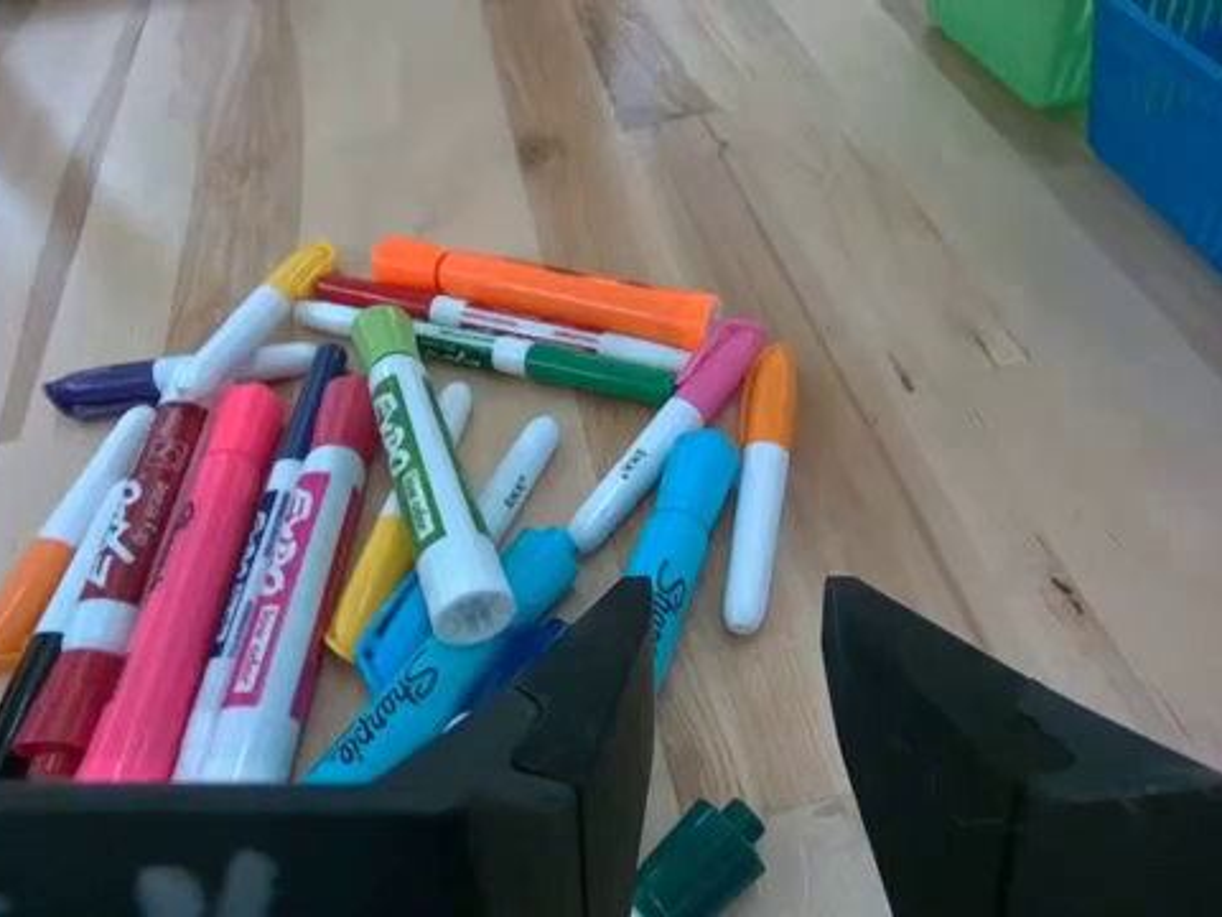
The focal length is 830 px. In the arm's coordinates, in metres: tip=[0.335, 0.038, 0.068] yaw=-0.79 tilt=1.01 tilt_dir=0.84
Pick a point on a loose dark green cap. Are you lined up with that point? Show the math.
Loose dark green cap: pixel (709, 854)
Going straight down, the gripper lands at: (744, 791)
Gap right in the picture ≈ -0.007 m
Gap up in the picture ≈ -0.016 m
Picture right, in the arm's axes = (cos(yaw), sin(yaw)) = (cos(-0.79), sin(-0.79)) = (0.704, -0.710)
Picture up, in the arm's axes = (-sin(yaw), cos(yaw)) = (0.710, 0.704)
Move = gap right × picture right + gap up × picture up = -0.007 × (0.704, -0.710) + (-0.016) × (0.710, 0.704) = (-0.016, -0.006) m
New position = tip + move = (0.335, 0.038) + (-0.016, -0.006) = (0.319, 0.032) m
Distance to move = √((-0.016)² + (-0.006)²) = 0.017 m
Lined up (within 0.02 m)? 0.017 < 0.02, so yes
